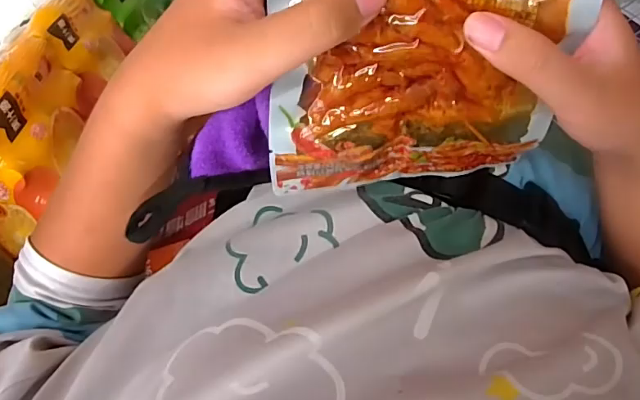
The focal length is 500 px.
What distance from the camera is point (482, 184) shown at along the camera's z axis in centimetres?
29.6

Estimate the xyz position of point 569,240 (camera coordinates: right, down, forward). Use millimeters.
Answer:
(155, 31, 287)

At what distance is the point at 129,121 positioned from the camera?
226mm

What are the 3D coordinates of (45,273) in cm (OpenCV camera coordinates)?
(-17.9, 5.5, 29.3)

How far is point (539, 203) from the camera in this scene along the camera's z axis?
28.7 cm

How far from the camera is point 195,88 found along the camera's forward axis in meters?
0.200

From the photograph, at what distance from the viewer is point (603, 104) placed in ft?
0.633

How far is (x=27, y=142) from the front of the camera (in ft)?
1.656

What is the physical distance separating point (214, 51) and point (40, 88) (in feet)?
1.520

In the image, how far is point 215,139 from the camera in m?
0.246

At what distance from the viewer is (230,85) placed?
192 millimetres

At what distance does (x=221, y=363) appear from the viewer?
208 millimetres

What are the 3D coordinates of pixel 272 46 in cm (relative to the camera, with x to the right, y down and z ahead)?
(-1.8, -5.7, 18.2)
